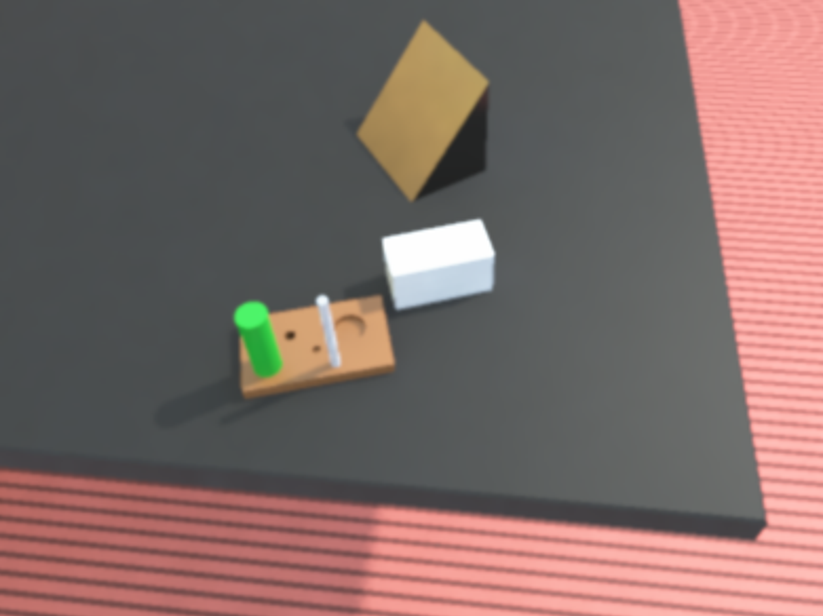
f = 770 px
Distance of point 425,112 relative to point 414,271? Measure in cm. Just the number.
16.0

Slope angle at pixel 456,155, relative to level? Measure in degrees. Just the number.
89

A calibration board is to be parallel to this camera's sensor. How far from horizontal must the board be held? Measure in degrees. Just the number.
37

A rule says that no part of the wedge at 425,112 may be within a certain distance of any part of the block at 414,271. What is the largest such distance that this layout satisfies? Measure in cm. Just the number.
6.9

